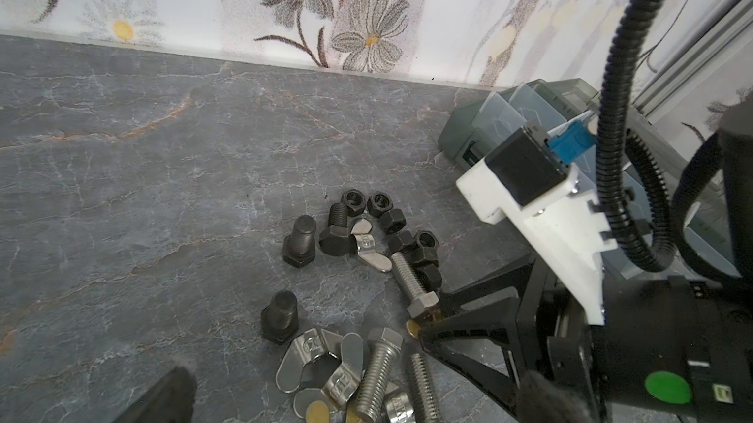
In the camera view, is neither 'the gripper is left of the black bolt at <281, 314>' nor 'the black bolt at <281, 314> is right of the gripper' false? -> no
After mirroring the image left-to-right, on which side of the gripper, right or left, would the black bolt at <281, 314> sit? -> right
